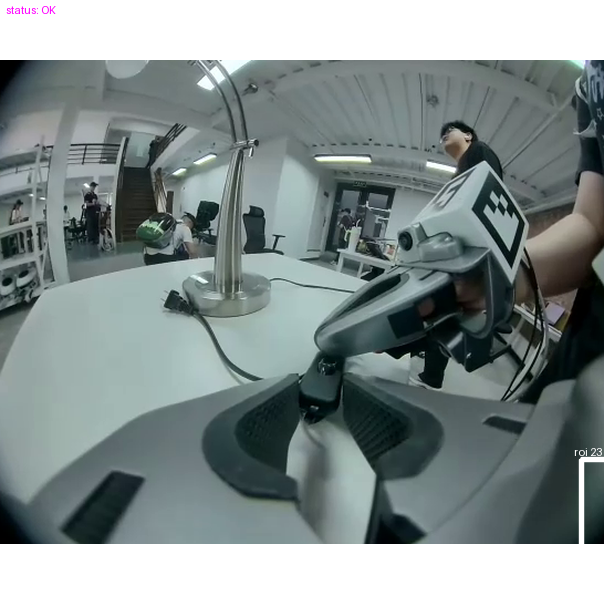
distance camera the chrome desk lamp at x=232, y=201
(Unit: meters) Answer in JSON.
{"estimate_m": 0.227}
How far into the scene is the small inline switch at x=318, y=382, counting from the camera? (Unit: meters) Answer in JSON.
{"estimate_m": 0.103}
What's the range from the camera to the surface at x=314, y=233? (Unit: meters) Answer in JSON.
{"estimate_m": 4.264}
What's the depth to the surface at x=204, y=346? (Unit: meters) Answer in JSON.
{"estimate_m": 0.188}
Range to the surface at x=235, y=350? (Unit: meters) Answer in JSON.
{"estimate_m": 0.192}
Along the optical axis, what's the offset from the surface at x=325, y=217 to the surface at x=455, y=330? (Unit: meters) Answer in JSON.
{"estimate_m": -4.258}
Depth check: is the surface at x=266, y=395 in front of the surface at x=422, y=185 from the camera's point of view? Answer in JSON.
{"estimate": true}
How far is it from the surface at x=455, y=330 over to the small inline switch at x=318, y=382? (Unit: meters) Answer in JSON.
{"estimate_m": 0.125}
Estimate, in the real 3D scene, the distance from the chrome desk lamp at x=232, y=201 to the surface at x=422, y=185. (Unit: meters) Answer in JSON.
{"estimate_m": 4.762}
